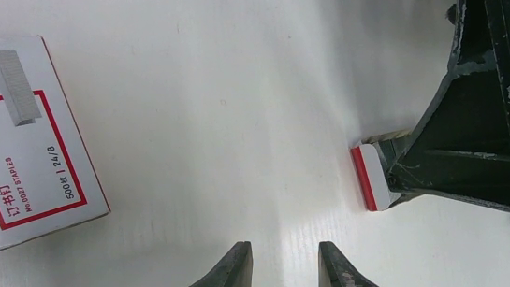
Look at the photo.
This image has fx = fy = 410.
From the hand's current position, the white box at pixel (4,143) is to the left.
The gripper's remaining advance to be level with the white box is 0.018 m.
